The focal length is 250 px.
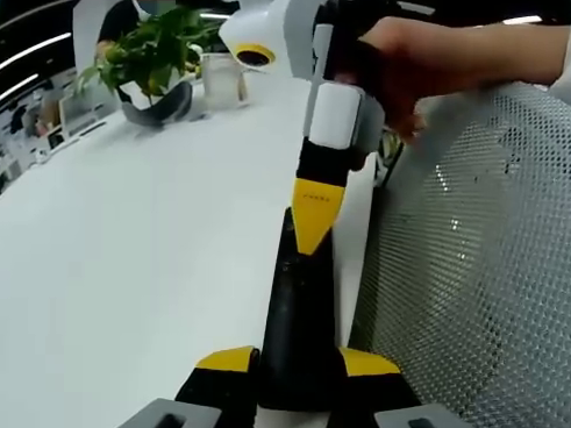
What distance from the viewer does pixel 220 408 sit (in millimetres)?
56

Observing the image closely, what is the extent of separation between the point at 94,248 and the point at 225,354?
0.205 m

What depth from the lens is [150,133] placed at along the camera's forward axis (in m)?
0.469

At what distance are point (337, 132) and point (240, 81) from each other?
1.644ft

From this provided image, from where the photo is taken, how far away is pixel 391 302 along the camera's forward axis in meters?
0.144

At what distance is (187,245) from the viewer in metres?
0.197

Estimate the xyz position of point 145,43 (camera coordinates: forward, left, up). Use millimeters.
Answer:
(384, 317, 382)

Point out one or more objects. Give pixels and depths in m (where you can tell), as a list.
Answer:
- glass cup (220,77)
- black remote control (293,309): 0.116 m
- white table (113,264): 0.181 m
- potted plant (148,59): 0.419 m

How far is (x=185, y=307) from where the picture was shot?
15.1 cm

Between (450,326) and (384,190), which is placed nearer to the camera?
(450,326)

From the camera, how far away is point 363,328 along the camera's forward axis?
0.142m

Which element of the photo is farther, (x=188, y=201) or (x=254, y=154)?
(x=254, y=154)

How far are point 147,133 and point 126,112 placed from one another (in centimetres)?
7.5

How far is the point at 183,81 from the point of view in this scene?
19.49 inches

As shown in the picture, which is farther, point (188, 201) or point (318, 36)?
point (188, 201)

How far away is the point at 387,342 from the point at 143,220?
0.246m

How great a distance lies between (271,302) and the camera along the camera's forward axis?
127mm

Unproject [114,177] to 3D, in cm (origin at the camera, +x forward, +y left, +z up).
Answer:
(31.7, 27.0, 6.0)
